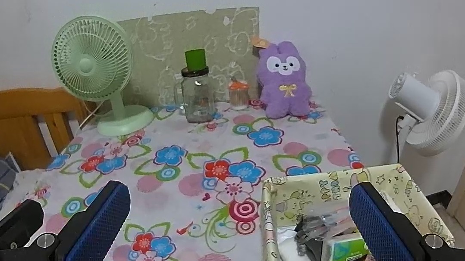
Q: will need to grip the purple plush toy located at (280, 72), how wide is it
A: It measures about 0.121 metres.
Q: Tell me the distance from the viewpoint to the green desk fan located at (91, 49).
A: 0.531 metres, roughly.
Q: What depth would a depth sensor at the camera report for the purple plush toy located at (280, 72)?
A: About 0.698 metres.
